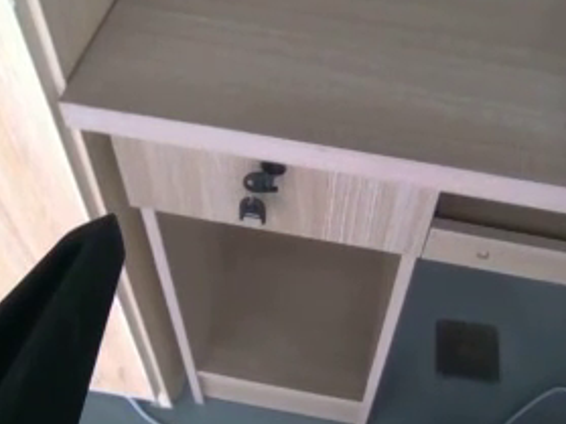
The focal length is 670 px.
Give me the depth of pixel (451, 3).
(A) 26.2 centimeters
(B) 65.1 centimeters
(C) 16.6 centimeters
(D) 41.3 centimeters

(B)

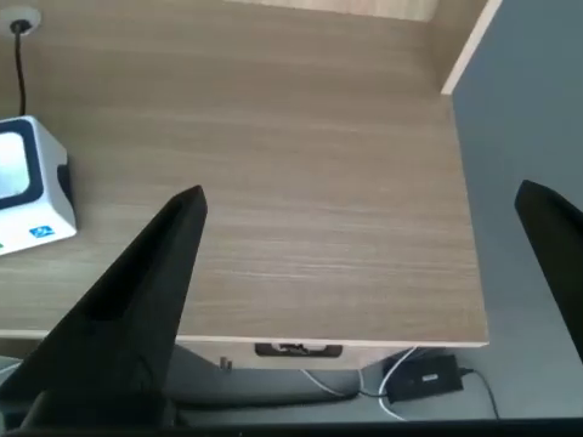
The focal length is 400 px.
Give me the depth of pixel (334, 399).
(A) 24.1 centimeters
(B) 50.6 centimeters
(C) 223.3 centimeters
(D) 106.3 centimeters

(D)

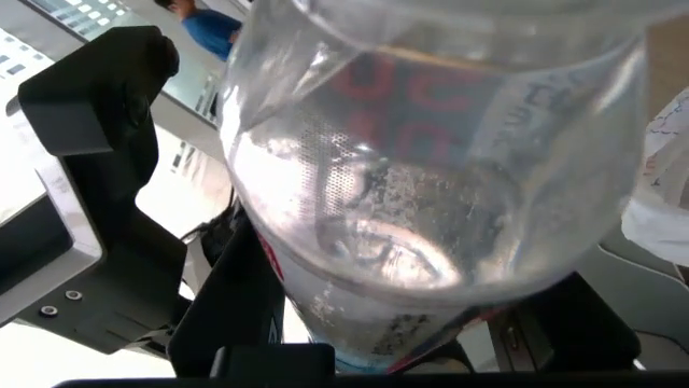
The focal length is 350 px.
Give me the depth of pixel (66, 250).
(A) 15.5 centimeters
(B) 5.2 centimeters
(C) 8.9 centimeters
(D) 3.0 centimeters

(A)

